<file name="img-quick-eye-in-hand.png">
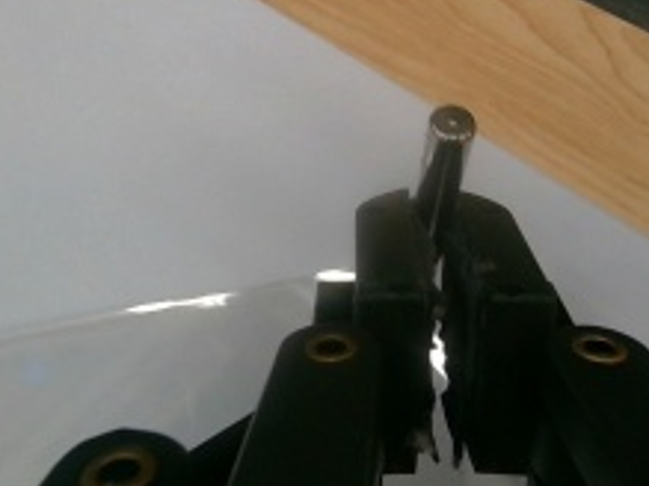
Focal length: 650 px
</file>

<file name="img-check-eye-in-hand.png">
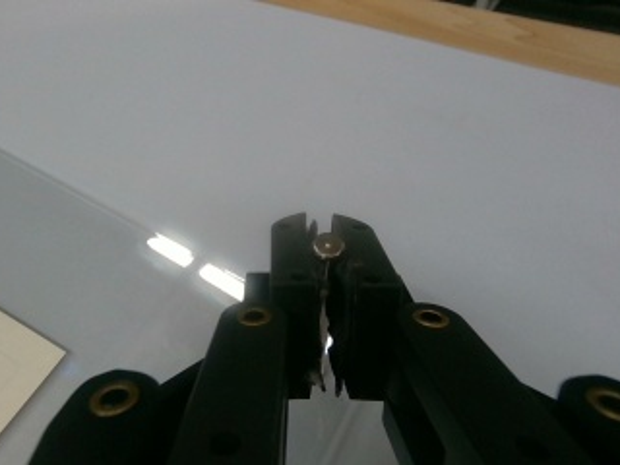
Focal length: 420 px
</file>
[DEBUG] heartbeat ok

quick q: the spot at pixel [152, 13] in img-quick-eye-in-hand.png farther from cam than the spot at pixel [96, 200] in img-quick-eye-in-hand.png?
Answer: Yes.
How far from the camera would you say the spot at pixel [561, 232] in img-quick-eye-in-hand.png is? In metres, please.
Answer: About 0.150 meters.
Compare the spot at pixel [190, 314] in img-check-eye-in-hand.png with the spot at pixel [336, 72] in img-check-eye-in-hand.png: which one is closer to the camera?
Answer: The spot at pixel [190, 314] in img-check-eye-in-hand.png.
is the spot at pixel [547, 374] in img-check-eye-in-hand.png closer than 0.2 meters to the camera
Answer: Yes.
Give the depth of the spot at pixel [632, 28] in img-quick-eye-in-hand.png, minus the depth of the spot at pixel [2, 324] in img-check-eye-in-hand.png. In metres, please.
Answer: 0.068 meters.
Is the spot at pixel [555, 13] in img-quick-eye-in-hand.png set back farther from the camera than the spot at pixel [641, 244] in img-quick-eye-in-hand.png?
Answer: Yes.
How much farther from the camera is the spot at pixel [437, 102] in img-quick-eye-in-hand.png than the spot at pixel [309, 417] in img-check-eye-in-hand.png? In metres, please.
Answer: 0.072 meters.
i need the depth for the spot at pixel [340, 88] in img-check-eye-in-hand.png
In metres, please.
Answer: About 0.222 meters.
